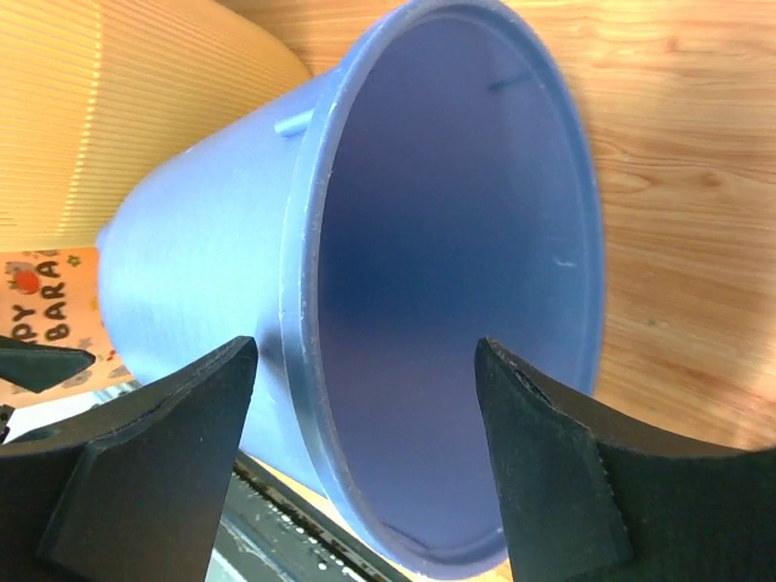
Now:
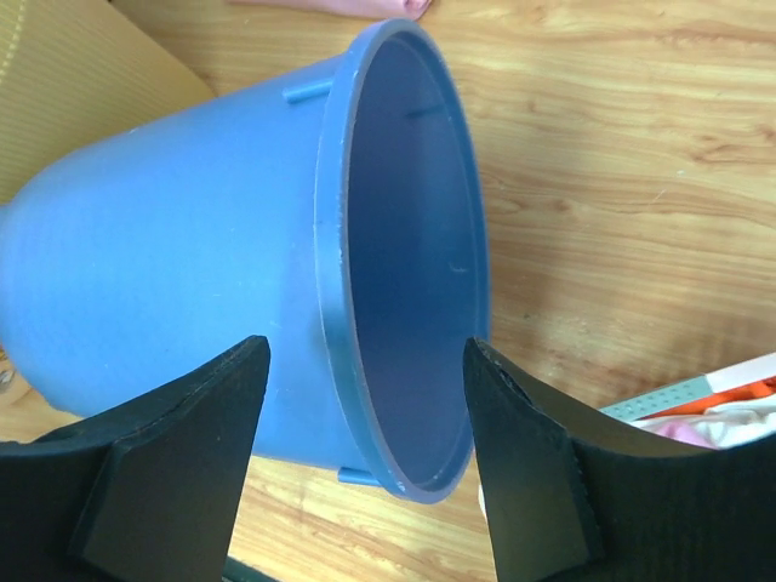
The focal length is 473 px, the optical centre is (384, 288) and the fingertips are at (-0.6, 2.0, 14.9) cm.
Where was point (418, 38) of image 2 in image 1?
[472, 5]
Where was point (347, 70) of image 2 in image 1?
[327, 100]
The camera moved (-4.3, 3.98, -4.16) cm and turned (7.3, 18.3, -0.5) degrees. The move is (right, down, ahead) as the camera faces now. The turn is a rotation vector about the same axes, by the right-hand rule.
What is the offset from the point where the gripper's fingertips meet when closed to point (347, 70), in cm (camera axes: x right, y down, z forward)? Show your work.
Match in image 1: (327, 100)
Lens distortion: small
Corrected for the turn = (327, 100) rotated by (-7.3, -18.3, 0.5) degrees = (169, 152)
Shift in x = 169 - 347 = -178 px
Pixels from centre = 169 - 384 = -215 px
Depth = (focal length * move right - pixels from centre * move ahead) / shift = (473 * (-4.3) - (-215) * (-4.16)) / (-178) = (-2033.9 - 894.4) / (-178) = -2928.3 / (-178) = 16.5 cm
Right of the camera = (x - centre x) * depth / focal length = (347 - 384) * 16.5 / 473 = -1.3 cm
Down from the camera = (y - centre y) * depth / focal length = (70 - 288) * 16.5 / 473 = -7.6 cm
From the fingertips = (right, down, depth) - fingertips = (-1.3, -7.6, 16.5) - (-0.6, 2.0, 14.9) = (-0.7, -9.6, 1.6) cm
Would the fingertips close on that exact spot? no
